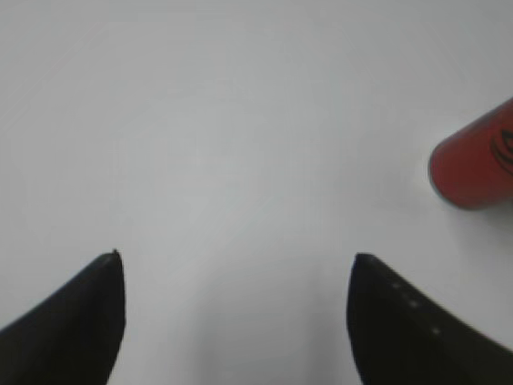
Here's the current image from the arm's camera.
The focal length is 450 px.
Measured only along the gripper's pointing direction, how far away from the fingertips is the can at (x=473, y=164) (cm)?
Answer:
15.1
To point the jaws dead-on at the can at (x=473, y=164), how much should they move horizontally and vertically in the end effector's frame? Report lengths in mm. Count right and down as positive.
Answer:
[144, 22]
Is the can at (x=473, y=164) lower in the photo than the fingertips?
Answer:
no
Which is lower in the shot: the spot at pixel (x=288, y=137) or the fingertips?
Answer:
the fingertips
